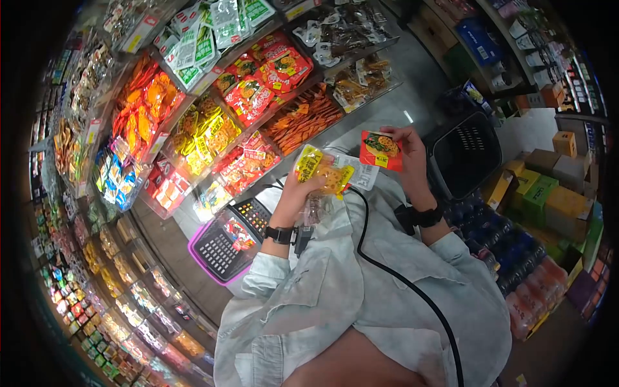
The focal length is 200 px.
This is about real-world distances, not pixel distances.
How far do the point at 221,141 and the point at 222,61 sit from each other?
11.48 inches

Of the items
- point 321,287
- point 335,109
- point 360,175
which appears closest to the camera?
point 321,287

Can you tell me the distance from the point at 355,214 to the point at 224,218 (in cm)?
142.1

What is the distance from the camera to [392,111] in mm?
1232

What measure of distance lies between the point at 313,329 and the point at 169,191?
0.864m

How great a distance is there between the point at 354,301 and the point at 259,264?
243mm

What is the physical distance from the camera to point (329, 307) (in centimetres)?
22.8

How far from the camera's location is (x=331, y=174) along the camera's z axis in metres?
0.385

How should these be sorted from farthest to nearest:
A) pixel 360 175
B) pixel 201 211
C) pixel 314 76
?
1. pixel 201 211
2. pixel 314 76
3. pixel 360 175

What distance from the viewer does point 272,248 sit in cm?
40.8

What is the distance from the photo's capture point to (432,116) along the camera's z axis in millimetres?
1171

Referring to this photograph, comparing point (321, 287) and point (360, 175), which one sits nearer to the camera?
point (321, 287)

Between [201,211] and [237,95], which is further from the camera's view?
[201,211]

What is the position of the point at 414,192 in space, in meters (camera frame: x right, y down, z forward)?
(0.196, -0.011, 0.362)

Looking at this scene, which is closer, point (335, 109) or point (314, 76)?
point (314, 76)

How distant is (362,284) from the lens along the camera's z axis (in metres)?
0.247

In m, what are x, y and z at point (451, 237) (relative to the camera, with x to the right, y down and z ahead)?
(0.289, 0.085, 0.345)

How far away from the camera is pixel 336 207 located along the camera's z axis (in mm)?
480

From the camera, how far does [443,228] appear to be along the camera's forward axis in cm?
35.4

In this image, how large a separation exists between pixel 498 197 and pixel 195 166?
5.728ft

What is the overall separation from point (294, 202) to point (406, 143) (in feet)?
0.833

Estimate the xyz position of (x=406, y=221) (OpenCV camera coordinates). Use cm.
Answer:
(19.4, 5.1, 39.3)

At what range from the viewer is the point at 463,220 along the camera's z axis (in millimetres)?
1068
